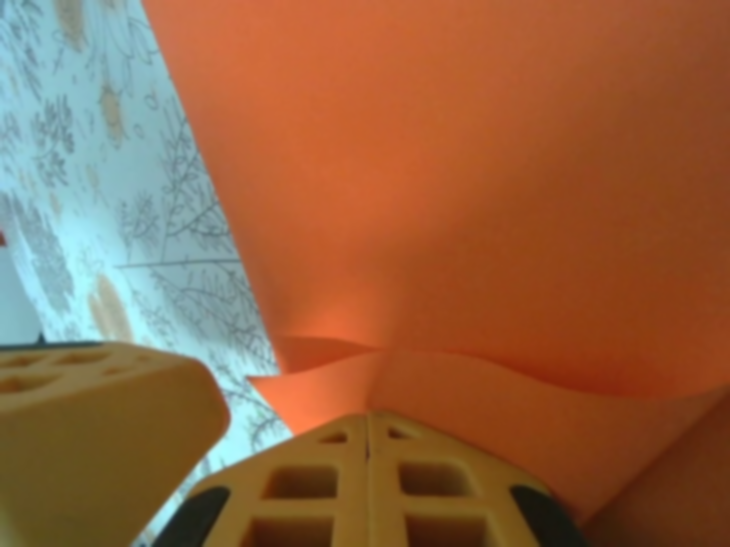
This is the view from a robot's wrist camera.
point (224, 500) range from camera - 6.1cm
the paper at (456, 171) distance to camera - 6.0cm
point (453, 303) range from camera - 6.7cm
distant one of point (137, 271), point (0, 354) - point (137, 271)
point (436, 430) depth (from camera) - 8.3cm
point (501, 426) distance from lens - 6.7cm
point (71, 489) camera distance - 6.6cm
